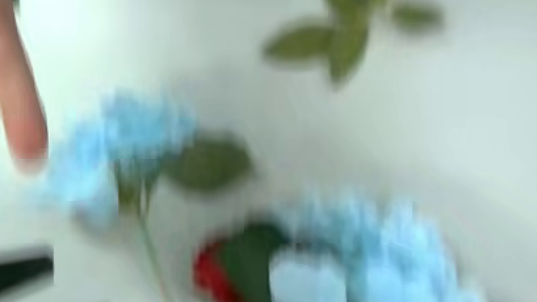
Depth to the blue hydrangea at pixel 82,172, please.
391 millimeters
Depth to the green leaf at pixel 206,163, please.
466 millimeters
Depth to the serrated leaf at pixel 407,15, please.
449 millimeters
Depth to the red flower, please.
405 millimeters
